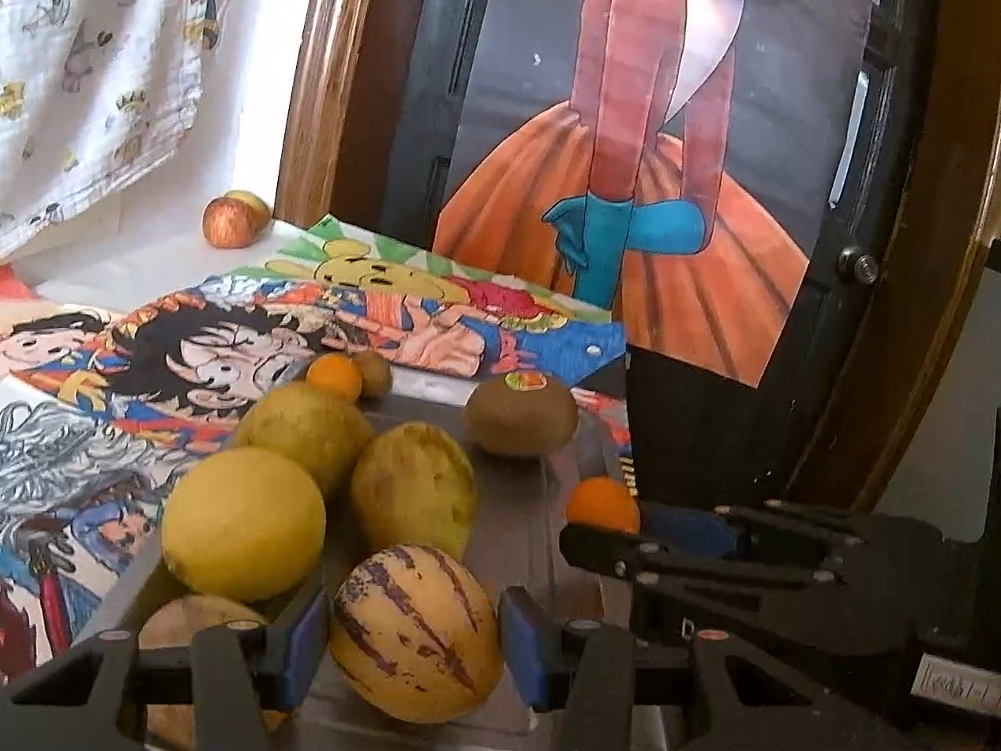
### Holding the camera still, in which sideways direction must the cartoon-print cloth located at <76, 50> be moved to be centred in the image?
right

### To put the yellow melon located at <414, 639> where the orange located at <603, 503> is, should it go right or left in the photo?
right

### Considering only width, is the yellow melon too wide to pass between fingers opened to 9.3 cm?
no

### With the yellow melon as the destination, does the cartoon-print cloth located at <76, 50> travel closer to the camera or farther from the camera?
closer

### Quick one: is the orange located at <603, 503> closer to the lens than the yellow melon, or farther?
farther

